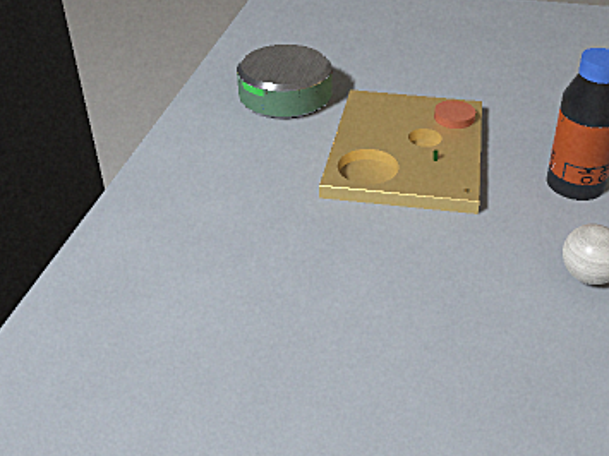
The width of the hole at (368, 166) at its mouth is 4.8 cm.
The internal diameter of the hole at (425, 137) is 2.8 cm.
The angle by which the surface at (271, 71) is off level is 0°.
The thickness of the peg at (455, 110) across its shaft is 3.5 cm.
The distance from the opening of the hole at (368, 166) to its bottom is 1.0 cm.
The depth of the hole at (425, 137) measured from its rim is 1.1 cm.
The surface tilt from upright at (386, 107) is 90°.
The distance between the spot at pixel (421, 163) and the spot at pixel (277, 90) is 14.4 cm.
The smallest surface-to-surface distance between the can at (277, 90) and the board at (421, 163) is 1.7 cm.
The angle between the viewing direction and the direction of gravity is 50°.
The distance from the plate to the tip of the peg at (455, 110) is 0.8 cm.
